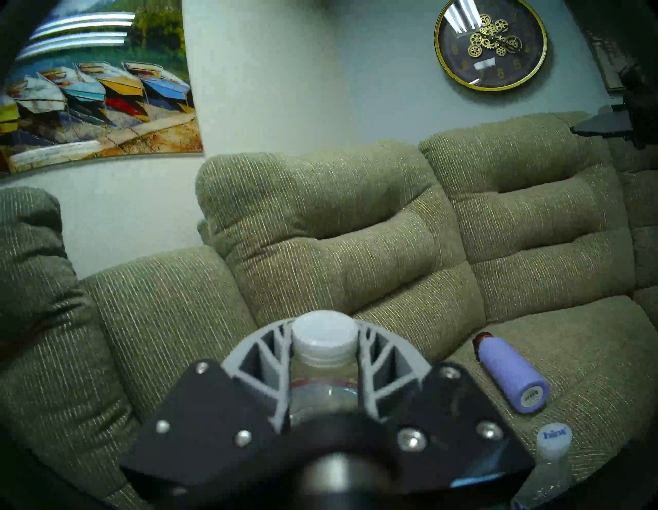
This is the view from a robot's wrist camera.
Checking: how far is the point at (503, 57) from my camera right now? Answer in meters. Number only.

0.984

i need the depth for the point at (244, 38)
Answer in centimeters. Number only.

99.3

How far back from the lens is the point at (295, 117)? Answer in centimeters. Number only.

120.7

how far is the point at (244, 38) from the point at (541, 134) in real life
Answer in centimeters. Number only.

128.2

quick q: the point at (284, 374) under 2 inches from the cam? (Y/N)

N.

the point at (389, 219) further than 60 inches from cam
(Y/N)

N.

